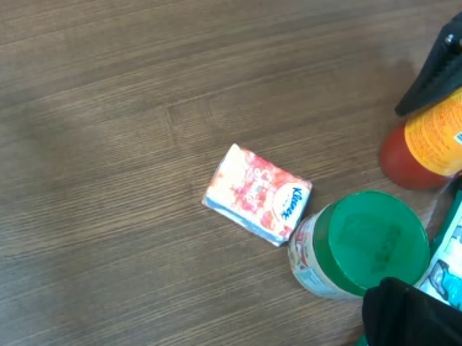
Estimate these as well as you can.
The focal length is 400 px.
the printed label @ (456,131) separation from fingertips: 27 cm
lateral correction for the small red-and-white tissue packet: Right 6 cm
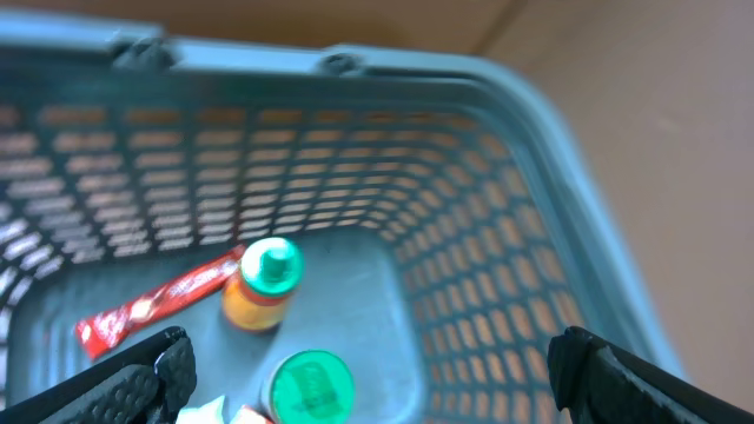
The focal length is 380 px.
the grey basket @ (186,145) separation from fingertips: 21 cm
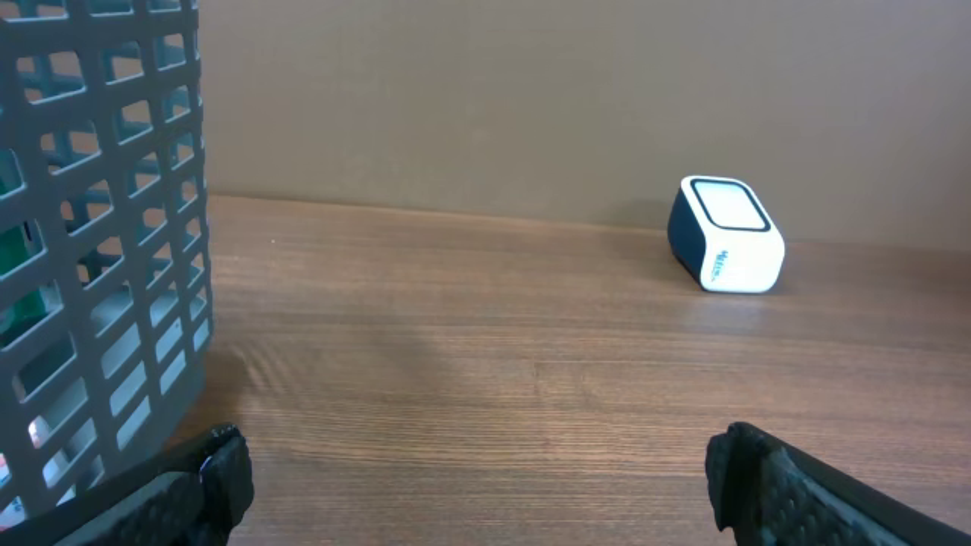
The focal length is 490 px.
the grey basket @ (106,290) separation from fingertips: 20 cm
